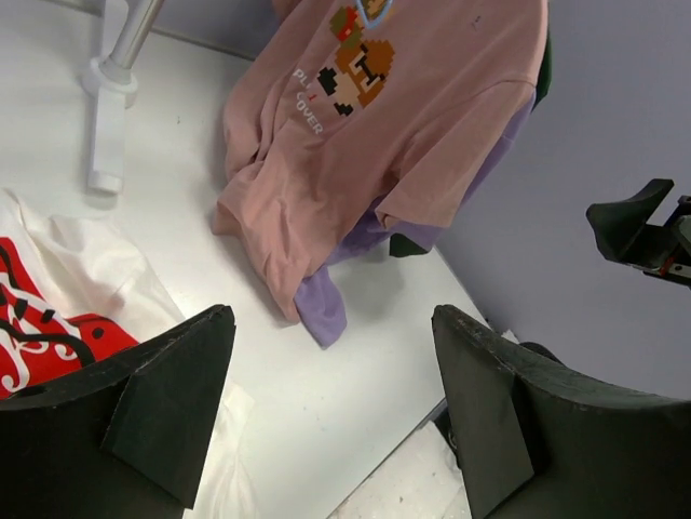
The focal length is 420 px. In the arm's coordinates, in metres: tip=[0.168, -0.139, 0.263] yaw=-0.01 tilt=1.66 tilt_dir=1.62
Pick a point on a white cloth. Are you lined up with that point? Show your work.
White cloth: at (82, 264)
Where the gripper would land, going straight down: (110, 497)
Gap right in the picture ≈ -0.087 m
Gap up in the picture ≈ 0.131 m
Picture right, in the arm's axes = (cos(yaw), sin(yaw)) = (cos(-0.01), sin(-0.01)) = (1.000, -0.010)
Picture up, in the arm's axes = (-sin(yaw), cos(yaw)) = (0.010, 1.000)
Move = gap right × picture right + gap up × picture up = -0.087 × (1.000, -0.010) + 0.131 × (0.010, 1.000) = (-0.086, 0.132) m
Goal = tip + move = (0.168, -0.139) + (-0.086, 0.132) = (0.082, -0.007) m
Length of the move = √((-0.086)² + 0.132²) = 0.158 m
Lined up (within 0.02 m)? 0.158 ≥ 0.02, so no
